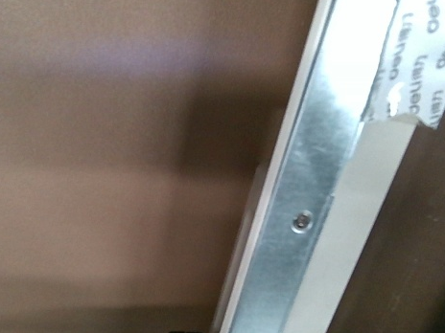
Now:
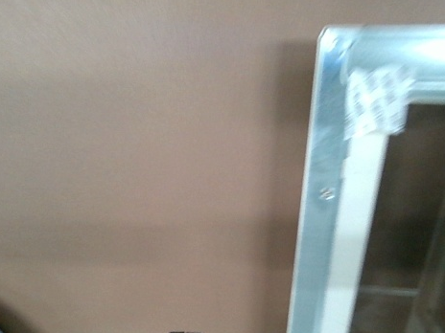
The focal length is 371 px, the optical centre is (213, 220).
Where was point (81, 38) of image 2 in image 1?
out of view
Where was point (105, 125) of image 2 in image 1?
out of view
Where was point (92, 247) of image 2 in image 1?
out of view
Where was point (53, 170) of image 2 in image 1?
out of view
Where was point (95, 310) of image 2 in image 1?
out of view
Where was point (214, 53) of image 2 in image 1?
out of view
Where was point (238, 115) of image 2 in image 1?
[139, 48]
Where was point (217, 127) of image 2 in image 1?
[92, 65]
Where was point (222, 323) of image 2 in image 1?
out of view
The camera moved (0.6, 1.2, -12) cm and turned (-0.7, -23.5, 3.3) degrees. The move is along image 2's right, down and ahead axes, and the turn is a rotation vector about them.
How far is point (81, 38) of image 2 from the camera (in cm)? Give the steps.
Same point in image 1: out of view, so can't triangulate
Depth by eye ≈ 22.3 cm
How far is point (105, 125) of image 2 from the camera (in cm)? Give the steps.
Same point in image 1: out of view, so can't triangulate
Depth by eye ≈ 24.4 cm
